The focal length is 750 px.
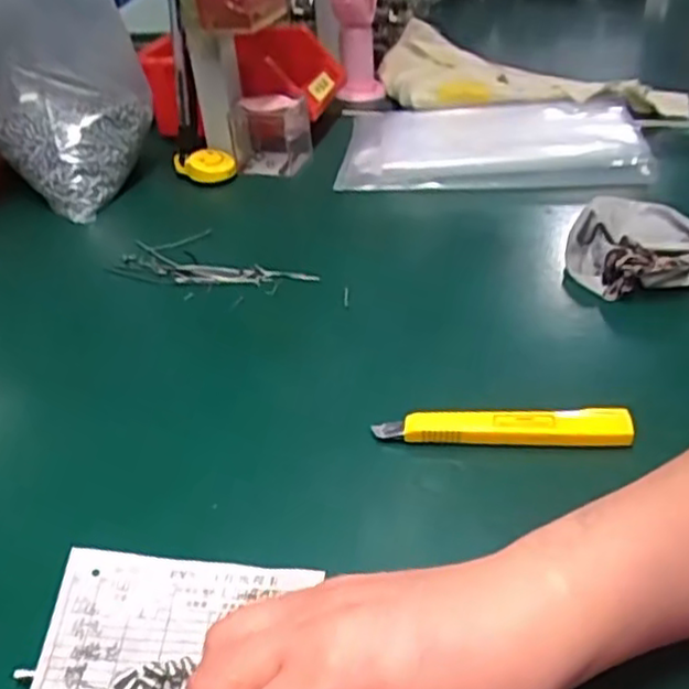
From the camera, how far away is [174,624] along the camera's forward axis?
305 mm

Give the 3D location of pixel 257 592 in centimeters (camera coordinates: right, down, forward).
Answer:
(-3.7, 10.7, 31.6)

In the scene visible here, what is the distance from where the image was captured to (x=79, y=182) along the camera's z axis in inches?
26.17

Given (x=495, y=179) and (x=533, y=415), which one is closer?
(x=533, y=415)

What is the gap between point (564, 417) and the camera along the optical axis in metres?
0.378

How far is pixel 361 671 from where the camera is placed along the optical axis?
0.684 feet

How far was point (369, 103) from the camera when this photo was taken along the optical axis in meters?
0.860

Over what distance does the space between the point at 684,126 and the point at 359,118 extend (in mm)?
318

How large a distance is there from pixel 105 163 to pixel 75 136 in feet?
0.100

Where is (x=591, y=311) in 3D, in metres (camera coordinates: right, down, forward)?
(0.156, -0.020, 0.476)

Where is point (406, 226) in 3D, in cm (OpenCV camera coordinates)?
(5.0, -9.2, 61.5)

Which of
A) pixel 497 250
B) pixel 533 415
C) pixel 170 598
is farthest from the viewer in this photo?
pixel 497 250

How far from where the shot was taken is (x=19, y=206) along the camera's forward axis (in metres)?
0.668

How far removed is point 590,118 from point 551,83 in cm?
8.6

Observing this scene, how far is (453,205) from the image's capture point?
2.050 feet

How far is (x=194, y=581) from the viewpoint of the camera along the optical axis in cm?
31.8

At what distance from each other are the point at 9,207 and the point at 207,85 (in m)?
0.205

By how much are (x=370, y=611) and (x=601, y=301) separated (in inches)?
12.46

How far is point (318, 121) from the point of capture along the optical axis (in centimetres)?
76.2

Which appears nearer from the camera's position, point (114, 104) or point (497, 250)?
point (497, 250)

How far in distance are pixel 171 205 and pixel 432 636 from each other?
1.737 feet

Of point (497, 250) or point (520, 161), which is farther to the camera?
point (520, 161)

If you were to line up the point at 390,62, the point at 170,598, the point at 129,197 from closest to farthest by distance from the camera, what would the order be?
the point at 170,598, the point at 129,197, the point at 390,62
